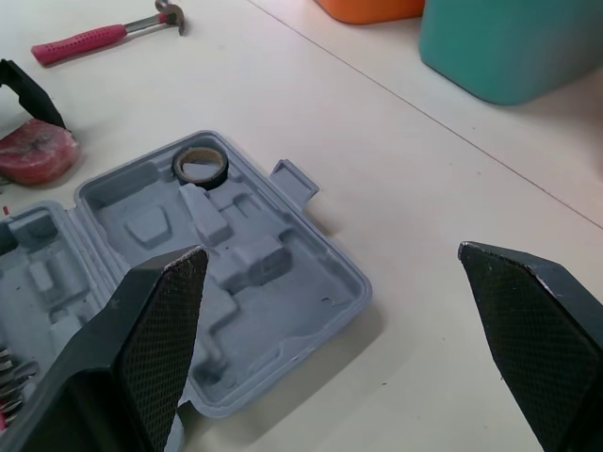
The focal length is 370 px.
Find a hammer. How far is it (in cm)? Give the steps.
Pixel: (51, 52)
Endpoints: (31, 48), (183, 14)
Apparent span = sqrt((183 - 31)^2 + (48 - 14)^2) = 156 px
Real span ≈ 16.7 cm
Depth = focal length * real span / apparent span = 370 * 16.7 / 156 = 39.6 cm
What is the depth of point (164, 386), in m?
0.070
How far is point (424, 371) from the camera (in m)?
0.206
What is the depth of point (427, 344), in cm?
21.5
